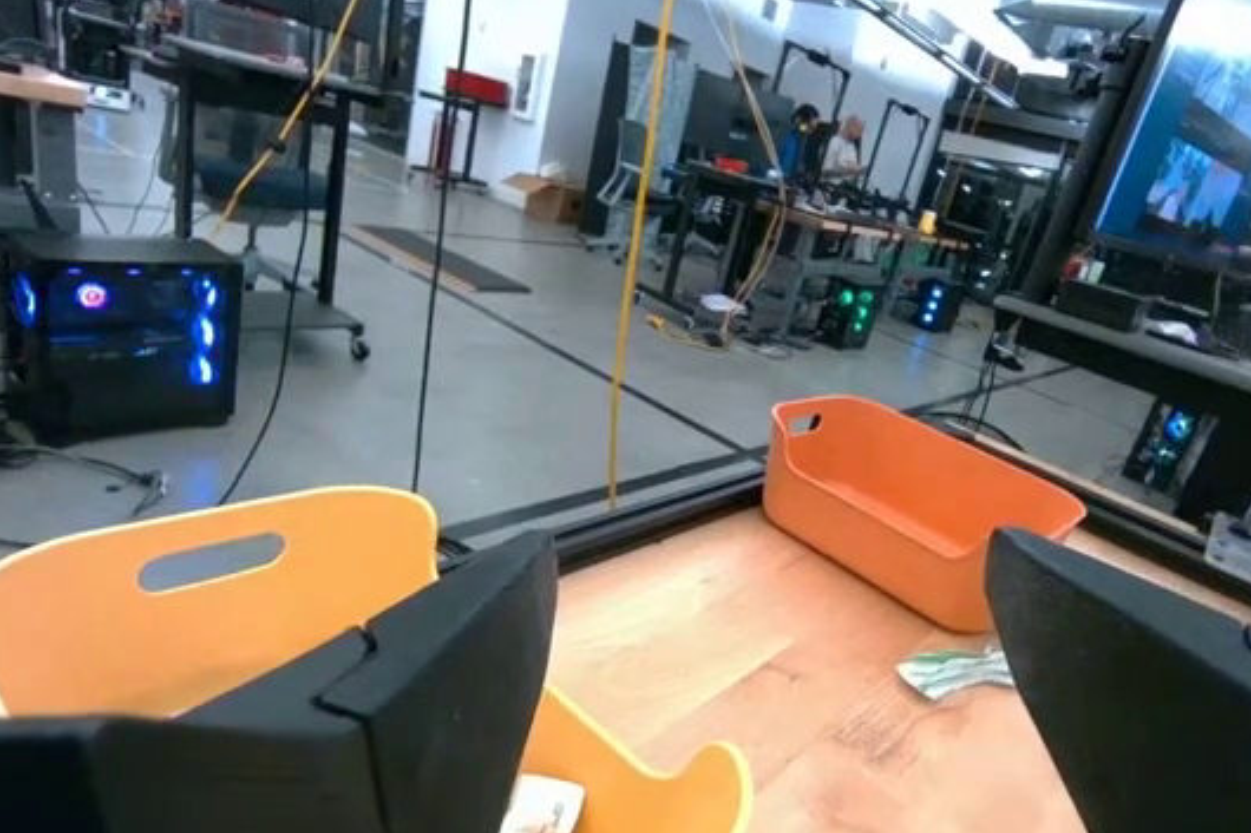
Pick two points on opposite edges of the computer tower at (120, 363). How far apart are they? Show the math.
Actual span: about 46.4 cm
Edges: (120, 239), (120, 433)
Apparent span = 433 - 239 = 194 px
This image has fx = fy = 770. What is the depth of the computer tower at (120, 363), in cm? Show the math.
Depth = focal length * actual span / apparent span = 770 * 46.4 / 194 = 184.2 cm
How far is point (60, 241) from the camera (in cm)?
176.2
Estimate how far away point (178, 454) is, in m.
1.847
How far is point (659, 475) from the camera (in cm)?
247.6
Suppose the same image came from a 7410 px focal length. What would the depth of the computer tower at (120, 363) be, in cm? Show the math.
Depth = focal length * actual span / apparent span = 7410 * 46.4 / 194 = 1772.3 cm
